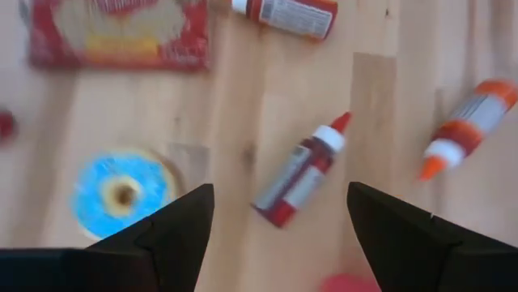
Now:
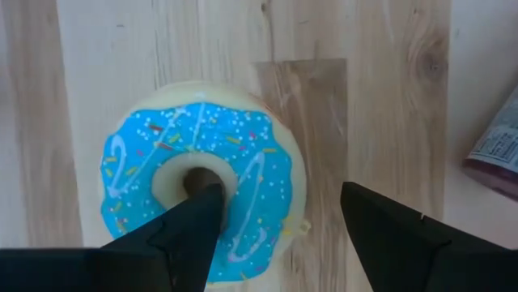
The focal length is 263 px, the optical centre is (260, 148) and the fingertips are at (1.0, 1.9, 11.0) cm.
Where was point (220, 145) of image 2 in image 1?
[138, 175]
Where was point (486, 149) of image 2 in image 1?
[260, 202]
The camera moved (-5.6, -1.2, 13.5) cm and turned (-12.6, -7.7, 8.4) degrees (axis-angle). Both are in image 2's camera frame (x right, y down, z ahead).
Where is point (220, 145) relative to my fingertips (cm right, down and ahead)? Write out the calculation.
Match in image 1: (138, 175)
Lens distortion: small
Without the rotation = (138, 175) rotated by (12.6, 7.7, -8.4) degrees = (180, 131)
Disparity in x = 180 - 220 = -40 px
Pixels from centre = 180 - 260 = -80 px
Depth = (focal length · move right - pixels from centre · move ahead) / disparity = (263 · (-5.6) - (-80) · 13.5) / (-40) = (-1472.8 - (-1080)) / (-40) = -392.8 / (-40) = 9.8 cm
Right of the camera = (x - centre x) · depth / focal length = (220 - 260) · 9.8 / 263 = -1.5 cm
Down from the camera = (y - centre y) · depth / focal length = (145 - 148) · 9.8 / 263 = -0.1 cm
Offset = (right, down, depth) - fingertips = (-1.5, -0.1, 9.8) - (1.0, 1.9, 11.0) = (-2.5, -2.0, -1.2) cm
Between the fingers? no
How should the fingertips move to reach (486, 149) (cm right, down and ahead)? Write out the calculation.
Match in image 1: (260, 202)
Lens distortion: small
Without the rotation = (260, 202) rotated by (12.6, 7.7, -8.4) degrees = (299, 141)
Disparity in x = 299 - 486 = -187 px
Pixels from centre = 299 - 260 = 39 px
Depth = (focal length · move right - pixels from centre · move ahead) / disparity = (263 · (-5.6) - 39 · 13.5) / (-187) = (-1472.8 - 526.5) / (-187) = -1999.3 / (-187) = 10.7 cm
Right of the camera = (x - centre x) · depth / focal length = (486 - 260) · 10.7 / 263 = 9.2 cm
Down from the camera = (y - centre y) · depth / focal length = (149 - 148) · 10.7 / 263 = 0.0 cm
Offset = (right, down, depth) - fingertips = (9.2, 0.0, 10.7) - (1.0, 1.9, 11.0) = (8.2, -1.9, -0.3) cm
Between the fingers? no
